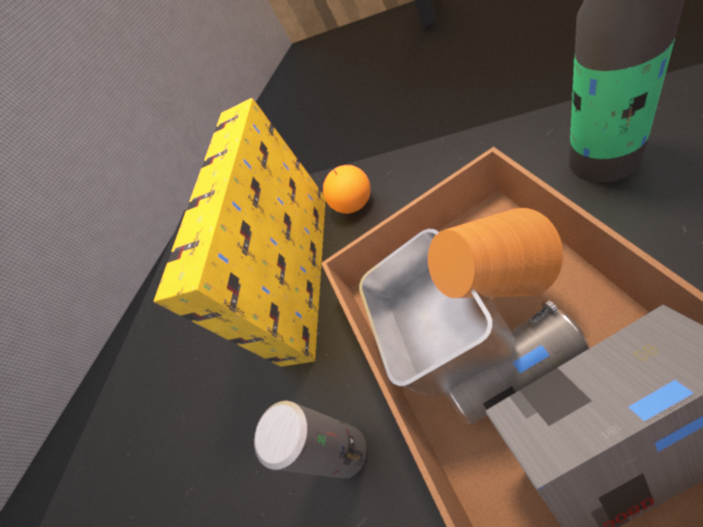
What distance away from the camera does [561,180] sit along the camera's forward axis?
459 millimetres

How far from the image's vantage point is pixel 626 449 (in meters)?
0.220

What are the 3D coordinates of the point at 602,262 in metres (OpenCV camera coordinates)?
(0.257, -0.001, 0.362)

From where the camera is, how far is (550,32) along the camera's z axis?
2.052 metres

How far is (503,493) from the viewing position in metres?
0.318

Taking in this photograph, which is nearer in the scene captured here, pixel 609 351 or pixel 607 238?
pixel 609 351

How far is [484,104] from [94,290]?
2640 mm

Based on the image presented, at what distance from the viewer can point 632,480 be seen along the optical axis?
23.6cm

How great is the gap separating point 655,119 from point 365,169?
409 millimetres

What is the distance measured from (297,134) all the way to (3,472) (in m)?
2.711

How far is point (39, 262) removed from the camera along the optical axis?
2.035m

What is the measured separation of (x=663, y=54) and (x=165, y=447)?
0.733 m

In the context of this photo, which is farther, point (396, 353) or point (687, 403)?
point (396, 353)

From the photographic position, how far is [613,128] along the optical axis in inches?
14.57

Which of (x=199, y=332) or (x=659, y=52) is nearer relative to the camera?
(x=659, y=52)

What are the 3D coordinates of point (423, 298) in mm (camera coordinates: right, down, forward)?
(79, 38, 390)

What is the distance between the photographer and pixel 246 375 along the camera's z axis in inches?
20.26
